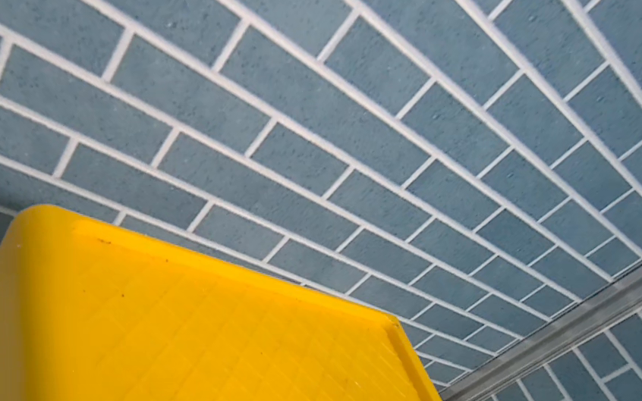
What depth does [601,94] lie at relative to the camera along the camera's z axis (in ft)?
1.72

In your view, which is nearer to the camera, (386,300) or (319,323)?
(319,323)

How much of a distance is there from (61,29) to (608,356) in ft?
2.50

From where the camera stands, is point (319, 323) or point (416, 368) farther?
point (416, 368)

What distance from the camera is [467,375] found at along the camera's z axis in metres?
0.84

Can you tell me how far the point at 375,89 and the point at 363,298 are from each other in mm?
258

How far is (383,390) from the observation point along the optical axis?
205 millimetres

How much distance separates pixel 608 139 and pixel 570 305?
0.969 feet

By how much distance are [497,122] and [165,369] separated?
42.3 centimetres

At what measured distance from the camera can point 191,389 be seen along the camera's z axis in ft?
0.42

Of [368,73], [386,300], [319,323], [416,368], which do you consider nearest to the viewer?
[319,323]

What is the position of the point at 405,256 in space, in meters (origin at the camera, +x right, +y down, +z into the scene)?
(0.083, 0.060, 0.581)

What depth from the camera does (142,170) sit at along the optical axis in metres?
0.38

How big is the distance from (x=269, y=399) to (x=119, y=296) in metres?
0.06

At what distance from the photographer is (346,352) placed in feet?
0.67

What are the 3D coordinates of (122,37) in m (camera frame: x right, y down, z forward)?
(-0.125, -0.096, 0.320)

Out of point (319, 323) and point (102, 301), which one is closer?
point (102, 301)

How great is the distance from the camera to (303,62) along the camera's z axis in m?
0.39

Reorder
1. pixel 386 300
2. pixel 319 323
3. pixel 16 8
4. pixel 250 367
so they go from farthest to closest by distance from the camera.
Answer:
pixel 386 300 → pixel 16 8 → pixel 319 323 → pixel 250 367

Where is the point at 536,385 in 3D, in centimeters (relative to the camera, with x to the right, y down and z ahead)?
(29.7, 25.4, 80.3)

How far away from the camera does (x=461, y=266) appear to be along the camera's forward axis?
0.63 meters

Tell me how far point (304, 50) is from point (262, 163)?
88mm

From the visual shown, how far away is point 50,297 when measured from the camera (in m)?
0.11
